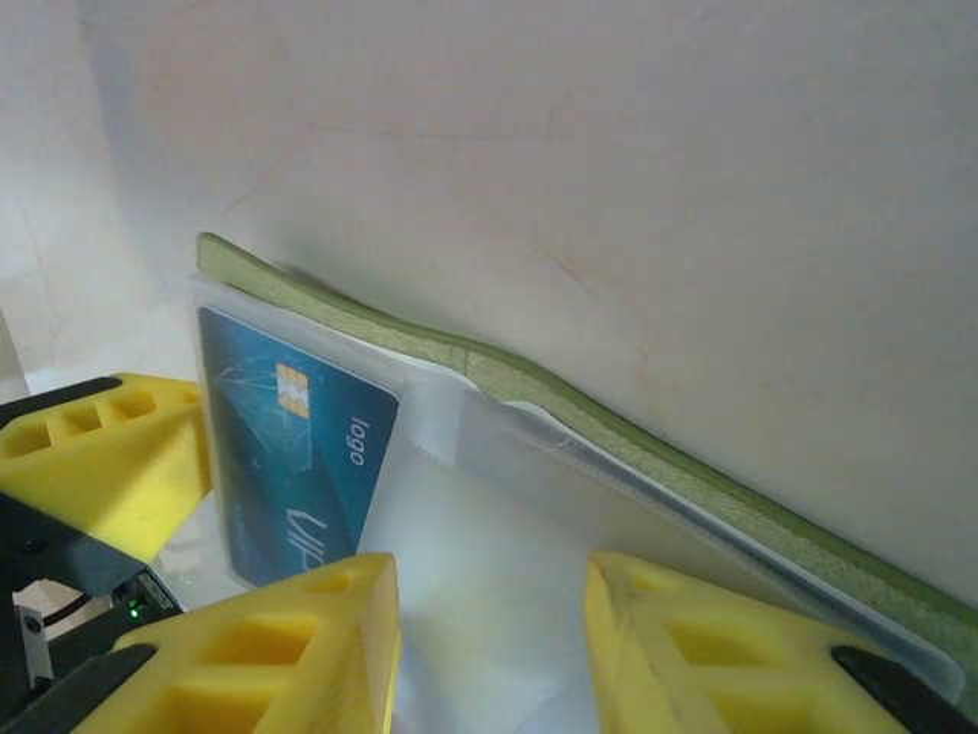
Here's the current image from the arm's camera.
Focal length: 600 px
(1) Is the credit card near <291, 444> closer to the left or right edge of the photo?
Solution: left
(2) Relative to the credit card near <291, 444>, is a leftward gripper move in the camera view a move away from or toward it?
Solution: toward
